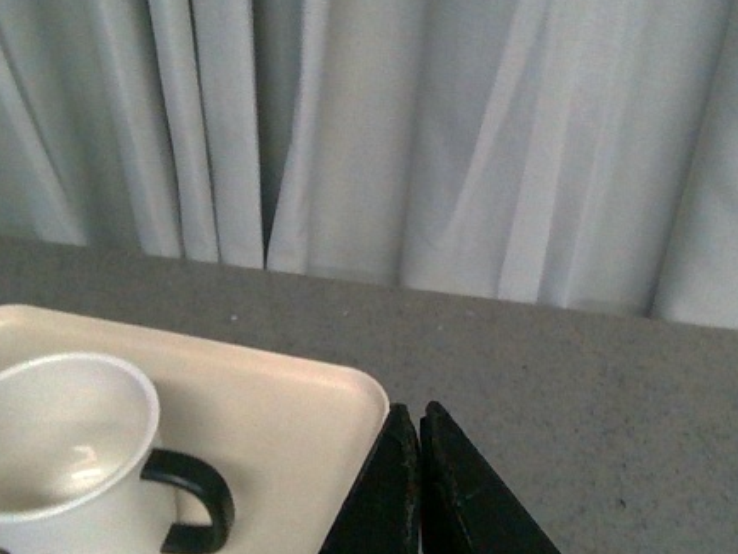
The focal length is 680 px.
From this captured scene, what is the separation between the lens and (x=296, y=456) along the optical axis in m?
0.395

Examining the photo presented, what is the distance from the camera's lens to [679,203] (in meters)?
0.460

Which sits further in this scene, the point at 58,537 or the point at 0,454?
the point at 0,454

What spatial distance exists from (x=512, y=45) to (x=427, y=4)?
6.1 cm

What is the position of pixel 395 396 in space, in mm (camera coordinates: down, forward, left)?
(77, 436, -17)

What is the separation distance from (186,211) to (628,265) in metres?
0.342

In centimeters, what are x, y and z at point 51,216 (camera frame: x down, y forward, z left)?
(-5.1, 56.4, 26.7)

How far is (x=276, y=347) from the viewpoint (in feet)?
1.558

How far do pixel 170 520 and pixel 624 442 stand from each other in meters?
0.260

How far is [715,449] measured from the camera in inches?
15.69

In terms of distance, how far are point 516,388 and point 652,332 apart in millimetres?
120

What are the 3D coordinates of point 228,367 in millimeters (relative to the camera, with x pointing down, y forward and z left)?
(61, 454, 94)

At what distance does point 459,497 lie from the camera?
77 mm

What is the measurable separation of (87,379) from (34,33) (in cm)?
29.4

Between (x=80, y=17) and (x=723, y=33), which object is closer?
(x=723, y=33)

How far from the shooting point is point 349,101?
1.506 feet

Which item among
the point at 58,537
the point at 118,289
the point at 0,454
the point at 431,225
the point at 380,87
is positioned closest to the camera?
the point at 58,537

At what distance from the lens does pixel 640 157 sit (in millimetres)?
455

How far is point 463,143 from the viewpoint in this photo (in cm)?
42.9

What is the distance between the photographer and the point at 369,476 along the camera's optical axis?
0.081 m

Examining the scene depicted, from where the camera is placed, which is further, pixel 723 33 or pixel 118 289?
pixel 118 289

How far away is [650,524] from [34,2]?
1.696 feet

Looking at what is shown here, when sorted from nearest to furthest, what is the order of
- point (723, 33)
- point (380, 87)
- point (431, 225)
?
point (723, 33), point (380, 87), point (431, 225)
